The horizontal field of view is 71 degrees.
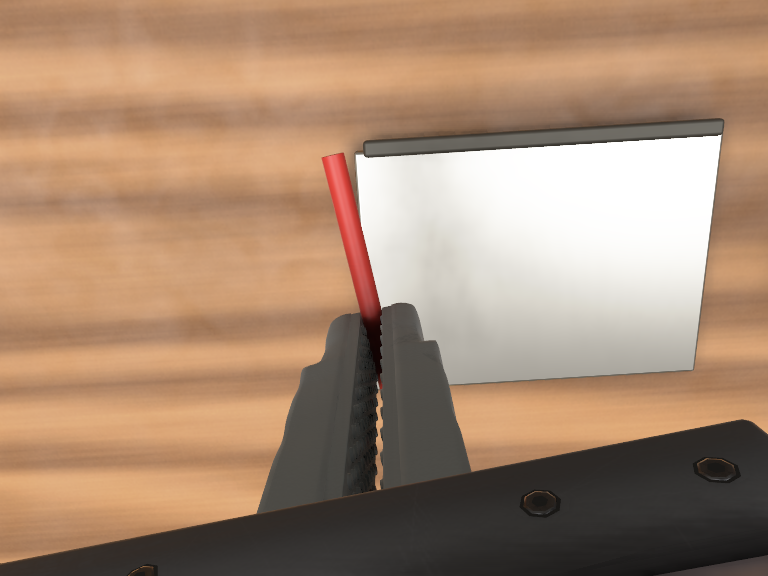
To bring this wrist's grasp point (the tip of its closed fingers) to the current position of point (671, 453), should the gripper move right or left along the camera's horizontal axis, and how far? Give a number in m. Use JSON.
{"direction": "right", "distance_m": 0.037}

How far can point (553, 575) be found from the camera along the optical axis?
0.055 meters

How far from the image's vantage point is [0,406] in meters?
0.308

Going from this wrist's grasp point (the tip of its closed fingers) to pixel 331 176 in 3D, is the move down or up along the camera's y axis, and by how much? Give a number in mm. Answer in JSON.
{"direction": "up", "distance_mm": 52}

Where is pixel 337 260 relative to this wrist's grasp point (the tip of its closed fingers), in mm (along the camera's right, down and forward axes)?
(-23, -33, 100)

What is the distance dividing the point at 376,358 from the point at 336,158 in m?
0.066

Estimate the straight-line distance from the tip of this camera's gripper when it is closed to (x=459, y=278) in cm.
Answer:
10.7

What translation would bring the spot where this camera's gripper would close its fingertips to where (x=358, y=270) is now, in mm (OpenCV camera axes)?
(-6, -24, -14)

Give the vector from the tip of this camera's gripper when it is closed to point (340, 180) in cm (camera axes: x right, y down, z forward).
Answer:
(-1.1, -5.0, -2.3)

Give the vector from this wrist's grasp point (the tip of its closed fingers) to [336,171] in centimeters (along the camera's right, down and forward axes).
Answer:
(-1.3, -5.3, -2.3)

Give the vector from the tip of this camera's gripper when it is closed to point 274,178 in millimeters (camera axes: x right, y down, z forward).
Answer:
(-54, -73, 87)

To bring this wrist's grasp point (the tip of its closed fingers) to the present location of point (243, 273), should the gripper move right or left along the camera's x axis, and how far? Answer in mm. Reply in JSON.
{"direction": "left", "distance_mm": 73}

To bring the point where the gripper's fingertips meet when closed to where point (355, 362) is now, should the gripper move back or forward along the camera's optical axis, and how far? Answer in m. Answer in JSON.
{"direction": "back", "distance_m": 0.042}

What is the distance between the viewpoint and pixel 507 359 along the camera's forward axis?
295mm

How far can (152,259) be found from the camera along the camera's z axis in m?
0.284

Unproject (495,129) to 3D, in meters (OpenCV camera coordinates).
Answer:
(0.055, -0.078, 0.267)

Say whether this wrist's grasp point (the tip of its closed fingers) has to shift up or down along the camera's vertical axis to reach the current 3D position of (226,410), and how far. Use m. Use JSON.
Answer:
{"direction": "down", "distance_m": 0.052}

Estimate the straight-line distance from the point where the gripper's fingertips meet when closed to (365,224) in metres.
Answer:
0.101
